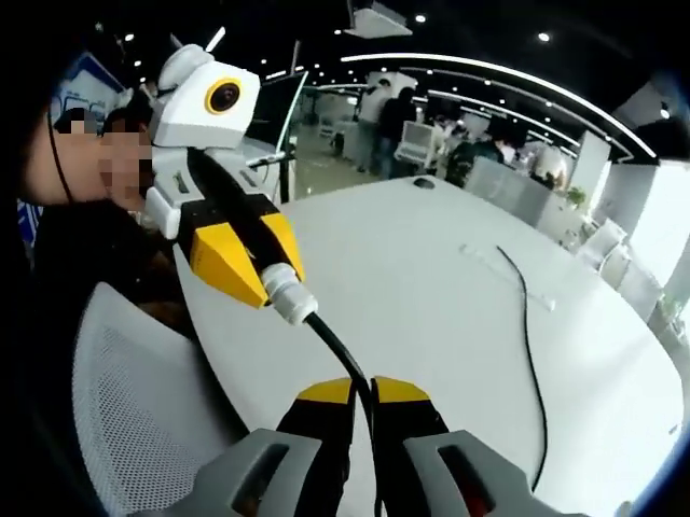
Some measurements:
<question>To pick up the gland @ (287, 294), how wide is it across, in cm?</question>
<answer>1.6 cm or so.</answer>
